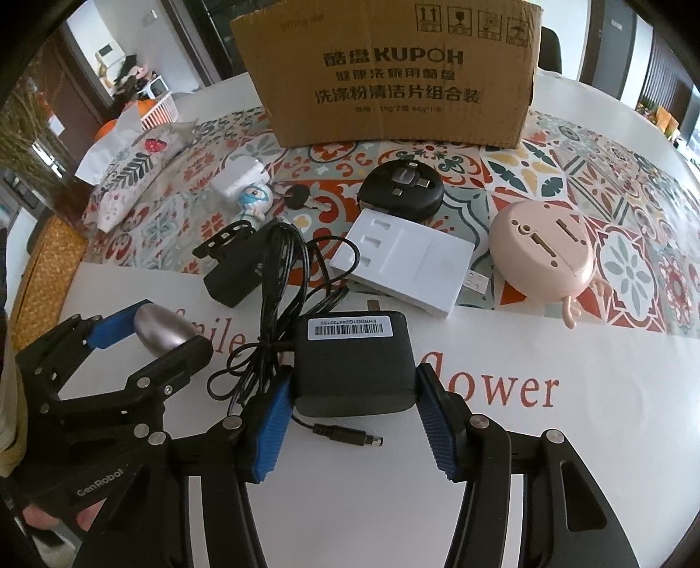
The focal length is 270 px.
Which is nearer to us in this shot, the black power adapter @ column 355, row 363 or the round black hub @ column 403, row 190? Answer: The black power adapter
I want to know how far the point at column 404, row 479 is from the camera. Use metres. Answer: 0.119 metres
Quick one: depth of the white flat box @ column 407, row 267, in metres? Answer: 0.148 metres
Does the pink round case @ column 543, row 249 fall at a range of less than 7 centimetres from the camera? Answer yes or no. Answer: No
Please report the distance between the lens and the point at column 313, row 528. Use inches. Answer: 4.4 inches
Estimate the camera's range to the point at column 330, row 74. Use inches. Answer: 5.9 inches
